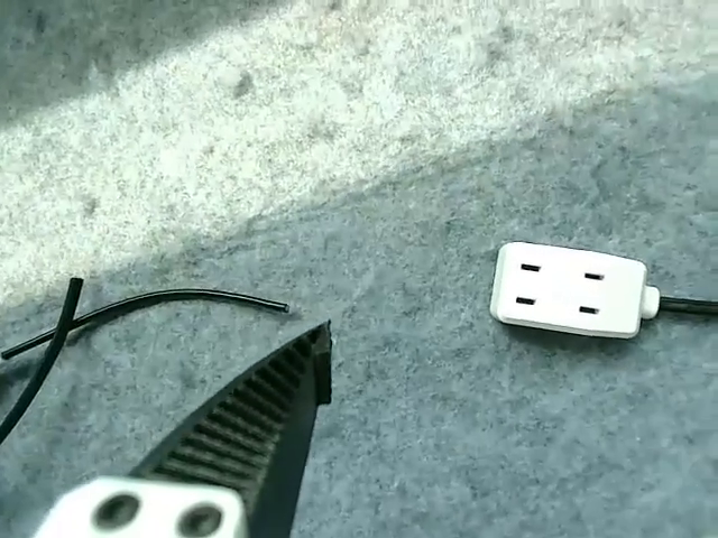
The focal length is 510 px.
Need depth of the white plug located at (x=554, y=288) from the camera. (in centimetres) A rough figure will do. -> 18 cm.
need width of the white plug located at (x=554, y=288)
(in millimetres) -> 29 mm
